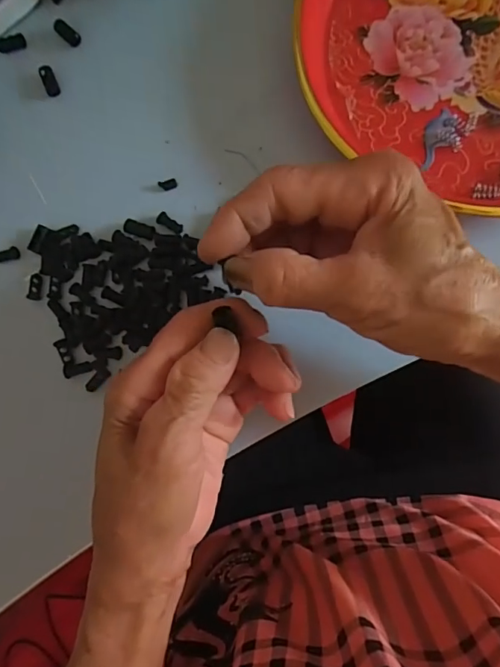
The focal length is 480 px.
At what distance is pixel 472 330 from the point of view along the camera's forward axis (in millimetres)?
170

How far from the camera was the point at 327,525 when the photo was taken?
14.91 inches

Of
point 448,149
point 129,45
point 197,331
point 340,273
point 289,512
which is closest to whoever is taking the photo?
point 340,273

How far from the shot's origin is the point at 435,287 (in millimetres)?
166

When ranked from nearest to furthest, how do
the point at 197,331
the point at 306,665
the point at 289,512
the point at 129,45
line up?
the point at 197,331, the point at 306,665, the point at 129,45, the point at 289,512

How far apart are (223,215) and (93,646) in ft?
0.660

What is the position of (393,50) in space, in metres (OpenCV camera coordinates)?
(0.084, -0.166, 0.278)

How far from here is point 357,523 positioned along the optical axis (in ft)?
1.213

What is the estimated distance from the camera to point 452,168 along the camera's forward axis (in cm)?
26.5

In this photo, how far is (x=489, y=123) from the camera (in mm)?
265

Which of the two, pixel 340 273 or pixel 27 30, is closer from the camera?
pixel 340 273

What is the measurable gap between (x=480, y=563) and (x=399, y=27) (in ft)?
1.110

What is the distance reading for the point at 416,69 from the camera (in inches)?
10.82

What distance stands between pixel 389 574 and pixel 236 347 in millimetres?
207

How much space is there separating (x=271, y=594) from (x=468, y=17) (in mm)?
375

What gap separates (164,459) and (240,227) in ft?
0.318

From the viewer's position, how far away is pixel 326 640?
259 millimetres

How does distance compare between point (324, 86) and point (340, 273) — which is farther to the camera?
point (324, 86)

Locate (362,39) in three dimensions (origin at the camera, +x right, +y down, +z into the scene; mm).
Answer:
(67, -175, 282)

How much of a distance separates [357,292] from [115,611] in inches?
6.87

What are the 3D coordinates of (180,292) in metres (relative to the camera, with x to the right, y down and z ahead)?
(-0.041, -0.025, 0.285)

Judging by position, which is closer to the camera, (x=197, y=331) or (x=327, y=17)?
(x=197, y=331)

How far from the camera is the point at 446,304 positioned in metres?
0.166
